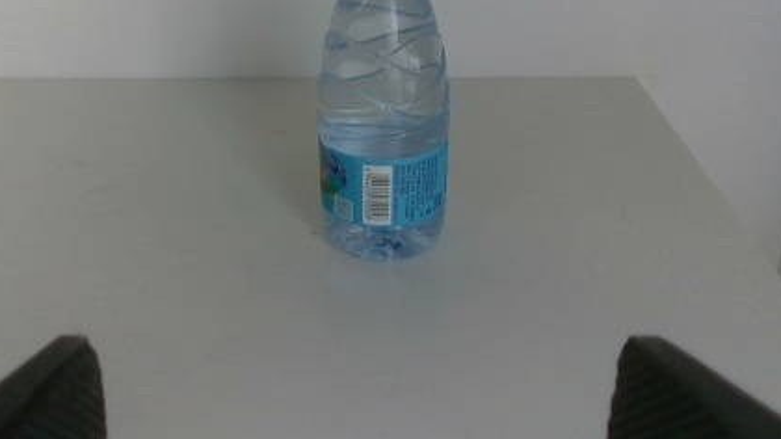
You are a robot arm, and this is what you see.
Question: What lateral offset separates the bottle near (x=383, y=80) from the gripper's fingertips? (Unit: cm) Answer in a sentence.
Answer: The sideways correction needed to align the end effector with the bottle near (x=383, y=80) is 2.4 centimetres right.

Question: Measured only along the gripper's pointing direction, how far away from the fingertips is the bottle near (x=383, y=80)? (Unit: cm) Answer in a sentence.
Answer: Looking down the gripper's axis, the fingertips are behind the bottle near (x=383, y=80) by 25.9 centimetres.

